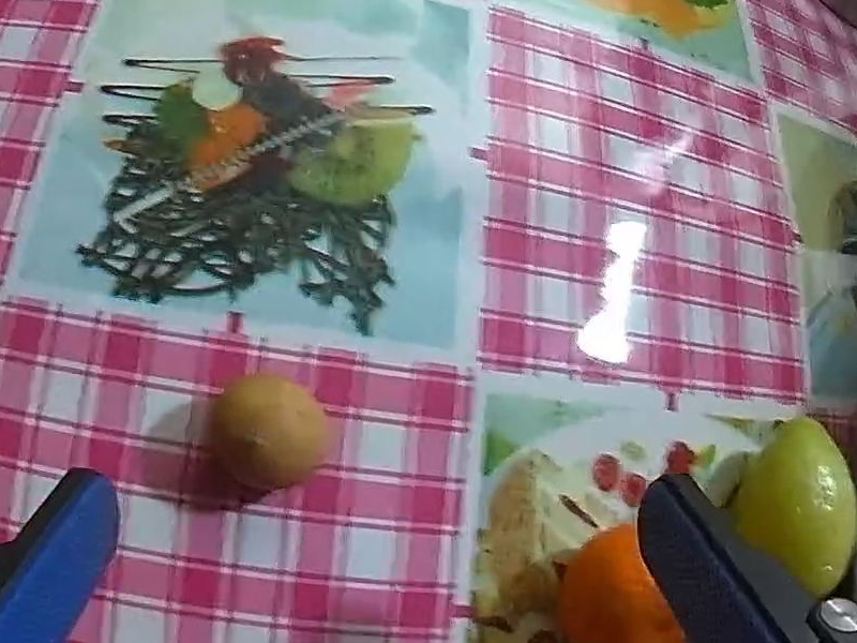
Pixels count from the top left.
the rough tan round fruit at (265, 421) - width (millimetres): 25
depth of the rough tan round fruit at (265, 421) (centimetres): 13.2
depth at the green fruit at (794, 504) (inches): 5.6
